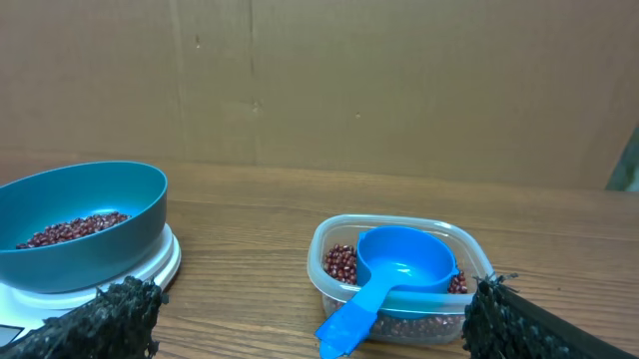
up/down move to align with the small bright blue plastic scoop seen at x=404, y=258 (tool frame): down by 141 millimetres
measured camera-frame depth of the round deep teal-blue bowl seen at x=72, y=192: 370 millimetres
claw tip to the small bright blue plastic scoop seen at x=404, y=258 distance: 255 millimetres
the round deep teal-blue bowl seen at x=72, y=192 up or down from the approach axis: down
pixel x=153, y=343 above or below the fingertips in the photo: below
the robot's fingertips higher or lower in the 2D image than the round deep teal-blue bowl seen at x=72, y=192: lower
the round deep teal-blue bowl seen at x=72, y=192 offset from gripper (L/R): left by 283 millimetres
